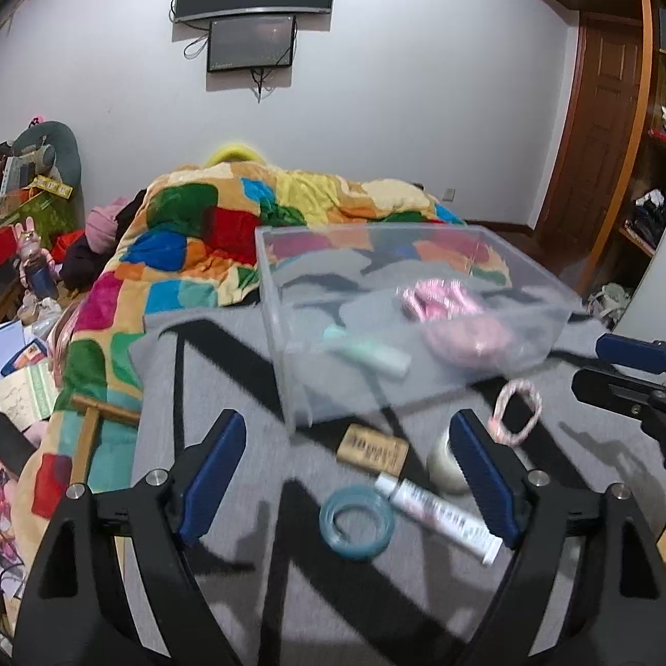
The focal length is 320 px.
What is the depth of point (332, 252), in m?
0.295
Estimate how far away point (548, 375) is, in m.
0.252
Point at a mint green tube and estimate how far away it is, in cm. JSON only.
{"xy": [374, 351], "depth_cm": 17.2}
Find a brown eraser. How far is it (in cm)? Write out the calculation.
Position in the image: (373, 451)
Endpoints: (341, 439), (405, 462)
Size in pixels = √((405 - 341)² + (462 - 439)²) = 68 px
Real size ≈ 4.1 cm
Distance = focal length × real size / size in pixels = 320 × 4.1 / 68 = 19.3 cm
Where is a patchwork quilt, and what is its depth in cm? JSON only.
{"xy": [226, 225], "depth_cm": 60.4}
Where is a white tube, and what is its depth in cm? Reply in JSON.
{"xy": [438, 515], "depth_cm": 14.6}
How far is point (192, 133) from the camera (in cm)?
119.8
